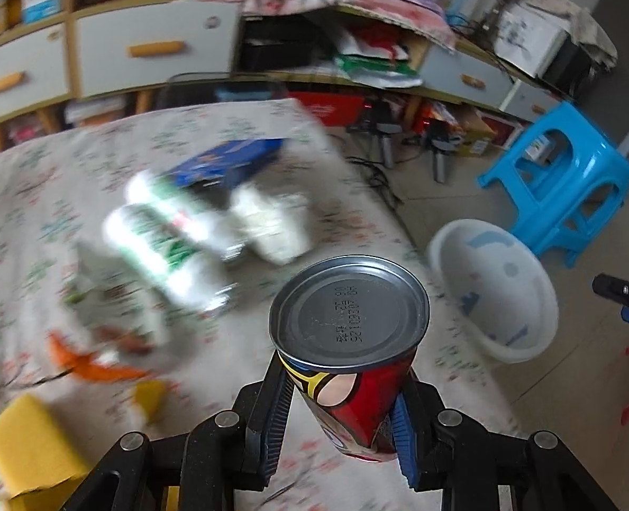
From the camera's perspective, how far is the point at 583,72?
93.6 cm

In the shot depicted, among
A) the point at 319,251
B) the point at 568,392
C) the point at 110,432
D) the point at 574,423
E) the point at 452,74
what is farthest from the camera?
the point at 452,74

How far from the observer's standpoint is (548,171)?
0.99 metres

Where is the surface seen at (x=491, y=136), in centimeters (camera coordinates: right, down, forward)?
(69.9, -49.2, 110.8)

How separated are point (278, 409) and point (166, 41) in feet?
2.49

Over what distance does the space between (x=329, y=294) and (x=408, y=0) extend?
3.302 feet

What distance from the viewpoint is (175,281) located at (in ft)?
0.65

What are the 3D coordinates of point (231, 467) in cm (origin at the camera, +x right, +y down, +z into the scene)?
(-2.0, 4.9, 6.2)

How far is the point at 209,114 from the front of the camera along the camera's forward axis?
359mm

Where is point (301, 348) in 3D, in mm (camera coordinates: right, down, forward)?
(-4, 24, 82)

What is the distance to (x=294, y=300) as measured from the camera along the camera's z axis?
95 mm

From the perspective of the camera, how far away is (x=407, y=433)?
71 mm

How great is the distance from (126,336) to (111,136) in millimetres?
248

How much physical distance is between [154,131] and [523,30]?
53.86 inches

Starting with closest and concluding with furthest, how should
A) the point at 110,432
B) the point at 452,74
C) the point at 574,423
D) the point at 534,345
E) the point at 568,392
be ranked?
the point at 110,432
the point at 534,345
the point at 574,423
the point at 568,392
the point at 452,74

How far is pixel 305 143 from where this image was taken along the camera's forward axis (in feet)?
1.20

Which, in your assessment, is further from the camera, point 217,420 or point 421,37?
point 421,37

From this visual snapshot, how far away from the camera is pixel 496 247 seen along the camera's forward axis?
1.312 ft

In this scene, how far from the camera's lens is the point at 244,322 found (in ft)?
0.73

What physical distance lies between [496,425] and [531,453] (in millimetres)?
207

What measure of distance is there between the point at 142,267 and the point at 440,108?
3.636 ft

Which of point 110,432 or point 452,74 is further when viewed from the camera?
point 452,74

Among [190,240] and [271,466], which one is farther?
[190,240]
